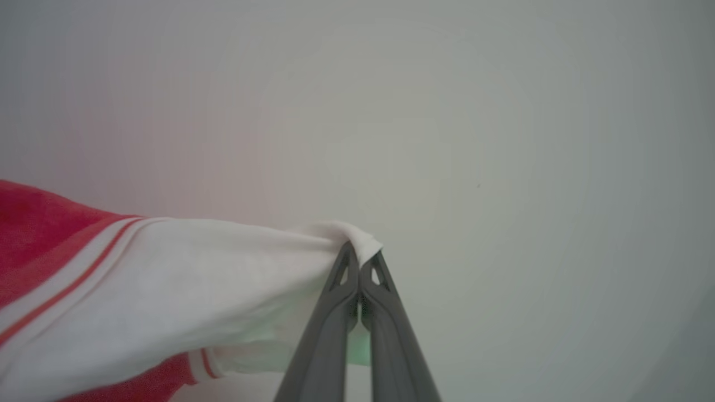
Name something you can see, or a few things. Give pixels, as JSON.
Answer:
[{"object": "garment", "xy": [184, 279]}]

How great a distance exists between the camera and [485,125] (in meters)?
0.273

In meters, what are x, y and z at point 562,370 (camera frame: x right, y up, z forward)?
(0.173, -0.143, 0.227)

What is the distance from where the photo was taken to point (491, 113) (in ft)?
0.893

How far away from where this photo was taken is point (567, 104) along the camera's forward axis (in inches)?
10.54

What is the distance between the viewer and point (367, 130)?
27.2 centimetres

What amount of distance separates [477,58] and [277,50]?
0.645ft

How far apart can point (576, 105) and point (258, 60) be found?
0.316 metres

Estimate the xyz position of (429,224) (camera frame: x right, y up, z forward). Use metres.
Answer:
(0.069, -0.023, 0.266)

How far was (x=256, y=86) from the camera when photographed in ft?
0.881

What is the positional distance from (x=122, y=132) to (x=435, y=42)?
0.318m

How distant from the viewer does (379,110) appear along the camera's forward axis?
272 mm

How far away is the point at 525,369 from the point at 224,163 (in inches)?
12.72

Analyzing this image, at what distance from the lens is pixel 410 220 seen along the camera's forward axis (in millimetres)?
267

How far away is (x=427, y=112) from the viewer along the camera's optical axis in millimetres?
273
